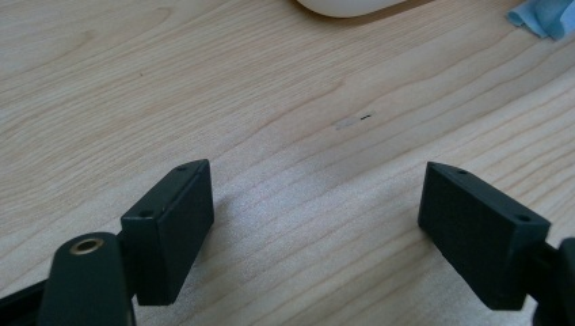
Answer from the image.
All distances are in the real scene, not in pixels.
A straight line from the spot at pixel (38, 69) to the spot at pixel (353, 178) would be 6 inches long.
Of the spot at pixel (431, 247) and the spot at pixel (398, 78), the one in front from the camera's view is the spot at pixel (431, 247).
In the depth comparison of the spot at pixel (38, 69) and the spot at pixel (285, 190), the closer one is the spot at pixel (285, 190).
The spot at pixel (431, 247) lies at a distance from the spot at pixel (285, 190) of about 2 inches.
